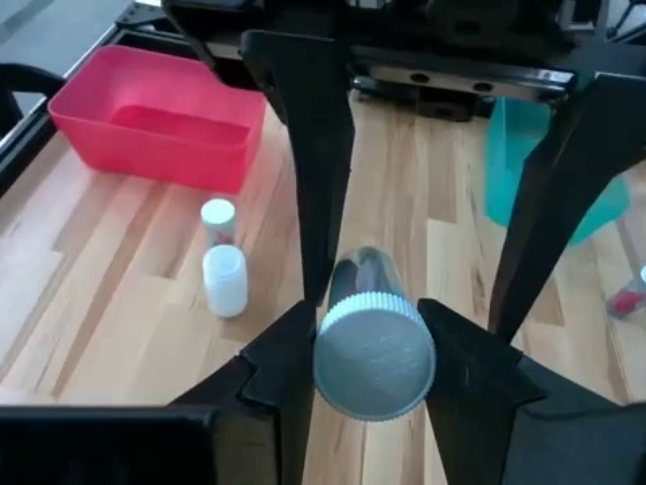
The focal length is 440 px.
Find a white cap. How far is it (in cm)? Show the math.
Location: (374, 349)
Edges: (374, 293), (374, 419)
Apparent size = 419 - 293 = 126 px
Actual size ≈ 2.6 cm
Depth = focal length · actual size / apparent size = 440 · 2.6 / 126 = 9.1 cm
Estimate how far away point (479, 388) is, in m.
0.07
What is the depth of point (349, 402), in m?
0.09
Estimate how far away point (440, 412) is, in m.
0.09
